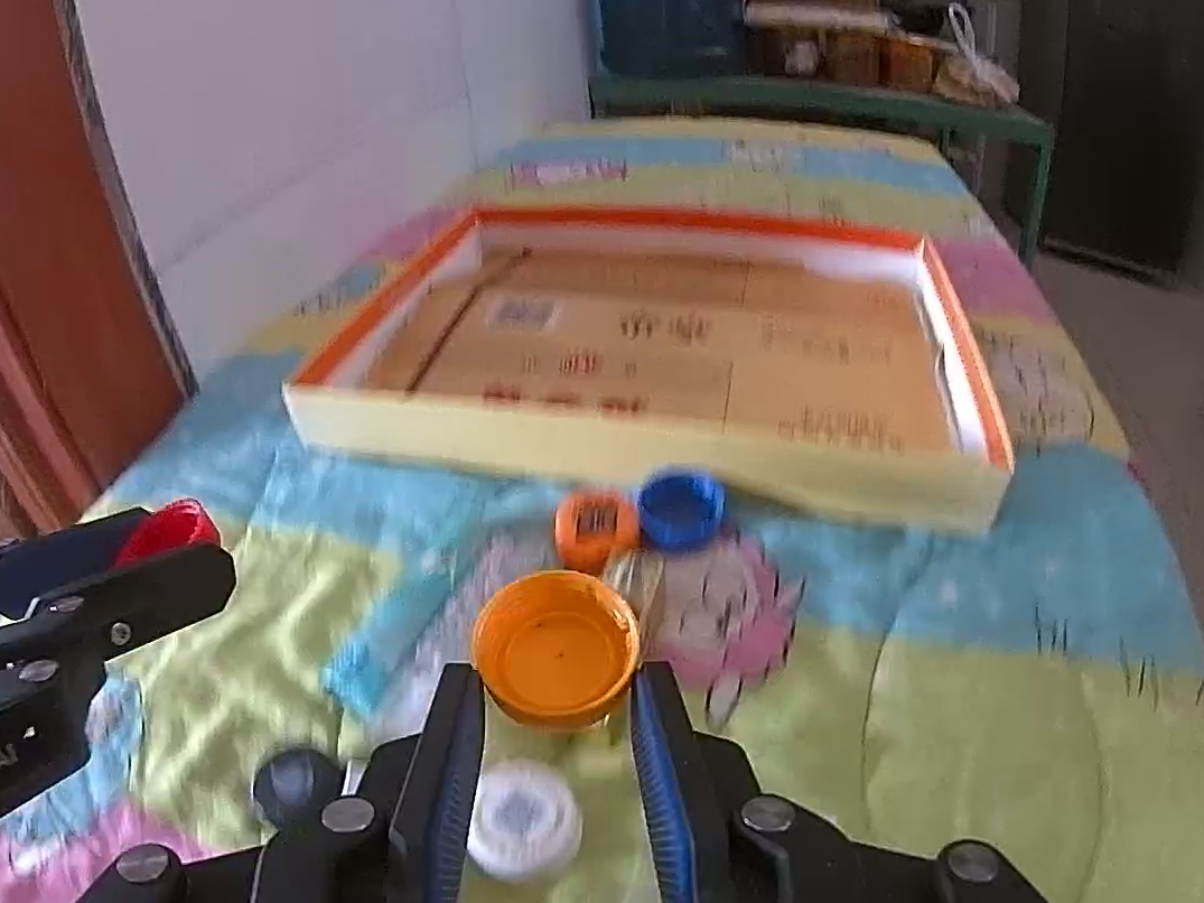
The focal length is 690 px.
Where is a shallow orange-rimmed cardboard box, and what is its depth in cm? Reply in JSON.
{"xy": [658, 351], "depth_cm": 32.6}
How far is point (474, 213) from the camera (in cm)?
43.7
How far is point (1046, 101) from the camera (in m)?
1.389
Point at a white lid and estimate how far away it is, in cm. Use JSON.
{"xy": [523, 818], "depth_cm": 16.2}
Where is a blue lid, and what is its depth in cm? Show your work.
Location: (680, 510)
Opposite edges: (639, 517), (727, 509)
Span in the image = √((727 − 639)² + (517 − 509)²) = 88 px
Physical span ≈ 3.2 cm
Depth = focal length × physical span / span in the image = 690 × 3.2 / 88 = 25.1 cm
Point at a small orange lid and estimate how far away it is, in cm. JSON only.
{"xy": [596, 527], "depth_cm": 23.6}
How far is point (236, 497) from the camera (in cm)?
28.6
